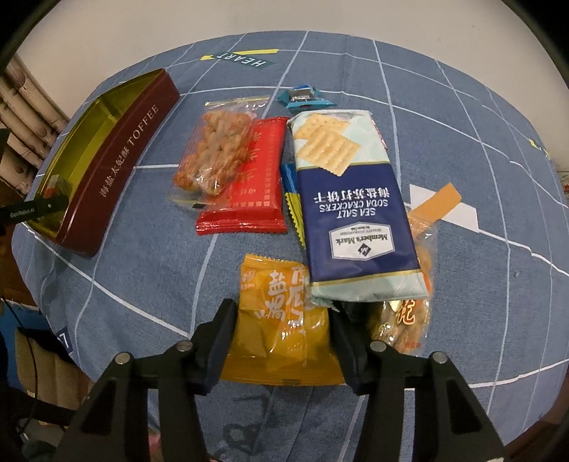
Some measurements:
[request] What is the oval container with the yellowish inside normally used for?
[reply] Holding or storing small items.
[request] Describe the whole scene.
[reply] Several packaged snacks lie together on a round table covered with a blue cloth patterned with white lines. A black gripper reaches in from the bottom of the view around an orange packet, and an oval container sits on the left side of the table.
[request] Not the pixel distance, the real one: how far is the red packet @ column 256, row 185 from the spot at pixel column 408, row 368 in centimeters?
[reply] roughly 13.3 centimeters
[request] Work out how far the red packet @ column 256, row 185 is from the camera's viewpoint. I need it in centimeters.
[reply] roughly 14.1 centimeters
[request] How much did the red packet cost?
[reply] The photo can't tell its price.
[request] depth from camera for the orange snack packet @ column 281, row 320
I need it in centimeters.
[reply] roughly 10.2 centimeters
